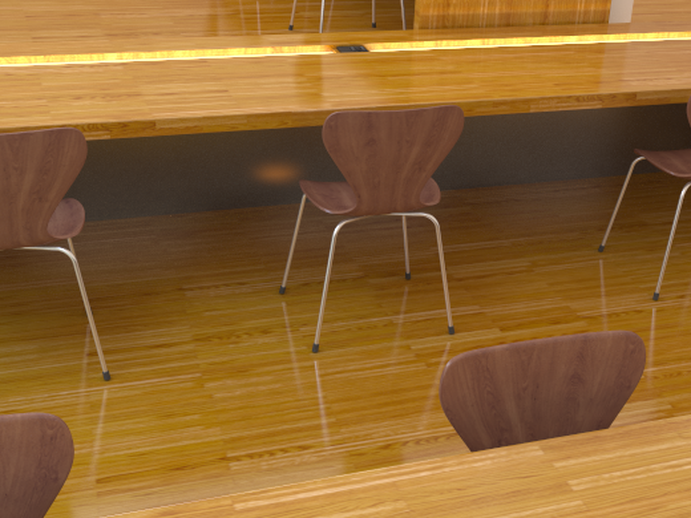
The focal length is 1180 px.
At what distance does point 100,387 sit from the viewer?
10.1 feet

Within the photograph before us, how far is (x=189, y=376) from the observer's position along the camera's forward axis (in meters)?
3.15

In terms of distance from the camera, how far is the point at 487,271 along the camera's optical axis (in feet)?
12.4

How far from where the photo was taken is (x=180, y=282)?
364 centimetres

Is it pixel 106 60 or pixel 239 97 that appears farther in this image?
pixel 106 60

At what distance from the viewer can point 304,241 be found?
3.94 metres

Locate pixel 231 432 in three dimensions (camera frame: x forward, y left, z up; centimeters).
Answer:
(292, 28, -43)

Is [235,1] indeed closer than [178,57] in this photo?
No

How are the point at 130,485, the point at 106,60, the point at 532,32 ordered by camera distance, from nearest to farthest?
1. the point at 130,485
2. the point at 106,60
3. the point at 532,32

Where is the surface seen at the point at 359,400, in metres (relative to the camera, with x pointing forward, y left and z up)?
(3.07, -0.04, -0.37)

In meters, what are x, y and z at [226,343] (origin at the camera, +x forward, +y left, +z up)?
(3.31, 0.33, -0.24)

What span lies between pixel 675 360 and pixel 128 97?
67.1 inches

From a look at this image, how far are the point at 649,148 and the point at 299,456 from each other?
235 centimetres

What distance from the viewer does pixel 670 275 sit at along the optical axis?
12.5 feet

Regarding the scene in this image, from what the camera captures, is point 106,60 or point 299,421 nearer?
point 299,421

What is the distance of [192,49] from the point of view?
12.3ft

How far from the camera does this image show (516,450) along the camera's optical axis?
6.04 feet

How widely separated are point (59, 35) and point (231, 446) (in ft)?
7.76

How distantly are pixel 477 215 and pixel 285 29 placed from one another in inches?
50.2

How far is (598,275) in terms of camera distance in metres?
3.78

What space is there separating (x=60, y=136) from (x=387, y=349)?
107 cm

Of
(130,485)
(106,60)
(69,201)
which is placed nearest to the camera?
(130,485)

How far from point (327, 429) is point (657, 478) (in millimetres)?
1278
